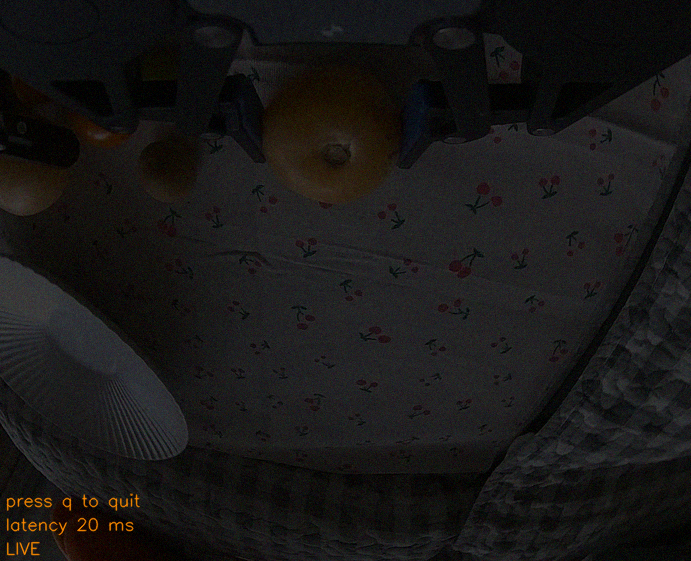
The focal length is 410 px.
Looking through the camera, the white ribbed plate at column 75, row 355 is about 28 centimeters away.
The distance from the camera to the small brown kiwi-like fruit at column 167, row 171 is 16 centimeters.
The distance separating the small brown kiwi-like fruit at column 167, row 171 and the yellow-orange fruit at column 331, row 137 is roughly 8 centimeters.
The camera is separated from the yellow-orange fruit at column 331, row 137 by 13 centimeters.
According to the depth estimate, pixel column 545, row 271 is 19 centimeters from the camera.
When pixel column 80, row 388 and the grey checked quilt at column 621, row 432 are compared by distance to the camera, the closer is the grey checked quilt at column 621, row 432.
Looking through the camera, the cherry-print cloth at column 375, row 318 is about 22 centimeters away.
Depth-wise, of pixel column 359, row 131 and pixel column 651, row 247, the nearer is pixel column 359, row 131.
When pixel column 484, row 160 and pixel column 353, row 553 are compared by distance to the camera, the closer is pixel column 484, row 160.
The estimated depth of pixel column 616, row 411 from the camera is 19 centimeters.
